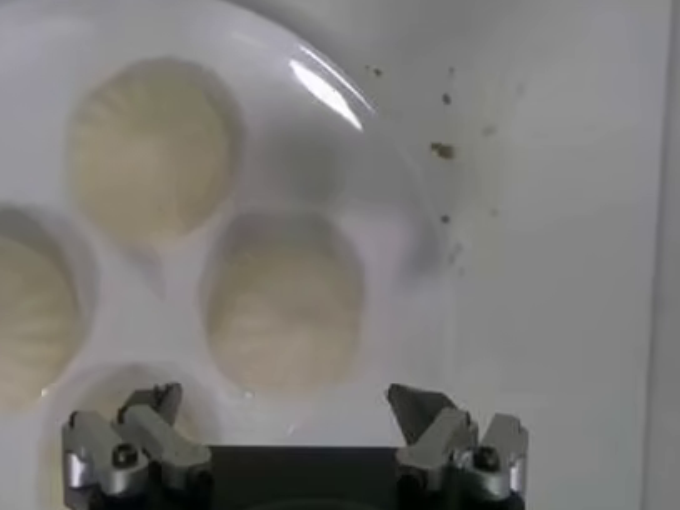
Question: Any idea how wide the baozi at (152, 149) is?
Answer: 9.4 cm.

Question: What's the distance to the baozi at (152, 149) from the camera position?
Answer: 27.6 cm.

